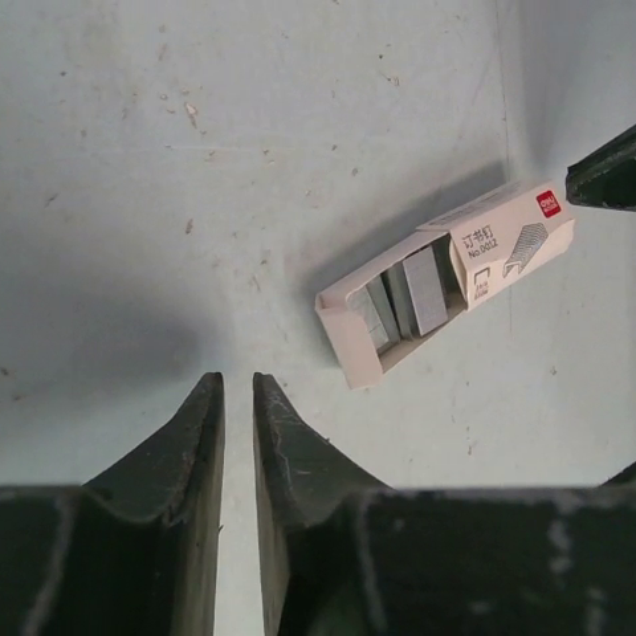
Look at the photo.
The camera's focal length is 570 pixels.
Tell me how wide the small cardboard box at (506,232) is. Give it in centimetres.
3.1 centimetres
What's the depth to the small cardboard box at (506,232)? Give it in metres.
0.187 metres
